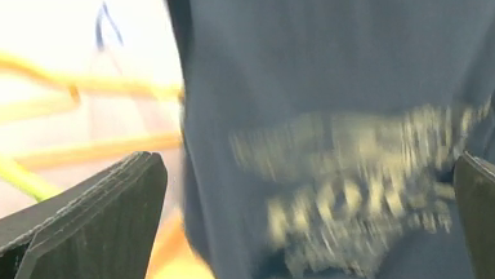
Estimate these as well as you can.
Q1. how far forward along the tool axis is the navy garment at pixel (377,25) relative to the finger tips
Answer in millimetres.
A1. 129 mm

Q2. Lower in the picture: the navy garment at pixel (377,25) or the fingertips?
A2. The fingertips

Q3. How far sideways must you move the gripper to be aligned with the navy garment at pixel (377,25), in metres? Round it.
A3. Right: 0.04 m

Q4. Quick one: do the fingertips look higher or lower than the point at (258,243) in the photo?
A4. Higher

